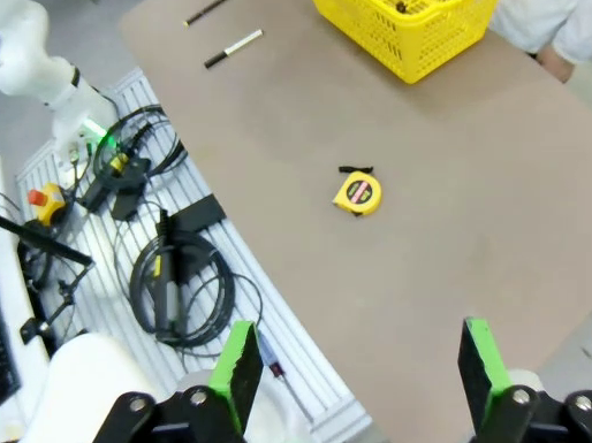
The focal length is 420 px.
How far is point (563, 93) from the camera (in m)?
0.619
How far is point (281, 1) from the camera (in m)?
0.877
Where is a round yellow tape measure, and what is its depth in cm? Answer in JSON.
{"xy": [359, 193], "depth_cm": 62.4}
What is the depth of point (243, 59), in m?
0.830
